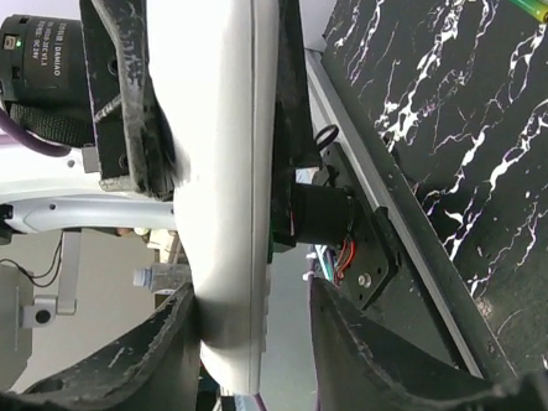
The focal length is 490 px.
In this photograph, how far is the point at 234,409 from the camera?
2.669 ft

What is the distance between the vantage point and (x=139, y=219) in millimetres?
442

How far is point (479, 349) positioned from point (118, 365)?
325 mm

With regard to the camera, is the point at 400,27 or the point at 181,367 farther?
the point at 400,27

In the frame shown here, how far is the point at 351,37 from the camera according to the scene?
580mm

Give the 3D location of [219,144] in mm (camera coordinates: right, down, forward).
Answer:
(-9, -10, 82)

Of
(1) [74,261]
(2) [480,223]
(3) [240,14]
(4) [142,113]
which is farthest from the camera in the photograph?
(1) [74,261]

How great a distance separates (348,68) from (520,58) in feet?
0.862

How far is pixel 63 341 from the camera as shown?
2.269m

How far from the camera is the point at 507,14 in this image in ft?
1.167

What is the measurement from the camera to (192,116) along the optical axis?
83 mm

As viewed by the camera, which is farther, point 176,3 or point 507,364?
point 507,364

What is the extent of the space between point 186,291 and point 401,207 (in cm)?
35.6

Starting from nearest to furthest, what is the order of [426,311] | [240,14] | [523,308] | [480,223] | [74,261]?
1. [240,14]
2. [523,308]
3. [480,223]
4. [426,311]
5. [74,261]

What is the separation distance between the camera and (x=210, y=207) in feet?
0.310

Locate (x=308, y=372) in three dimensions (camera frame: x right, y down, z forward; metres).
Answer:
(0.041, 0.200, 0.574)

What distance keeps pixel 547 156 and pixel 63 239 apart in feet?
2.393

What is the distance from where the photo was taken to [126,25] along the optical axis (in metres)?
0.112

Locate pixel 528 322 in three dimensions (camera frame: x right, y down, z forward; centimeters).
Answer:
(16.1, 7.4, 30.6)

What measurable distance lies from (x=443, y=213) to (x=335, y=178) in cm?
17.8

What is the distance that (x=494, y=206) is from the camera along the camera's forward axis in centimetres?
34.4

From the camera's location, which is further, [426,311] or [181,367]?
[426,311]

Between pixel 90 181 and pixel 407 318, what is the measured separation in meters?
0.280
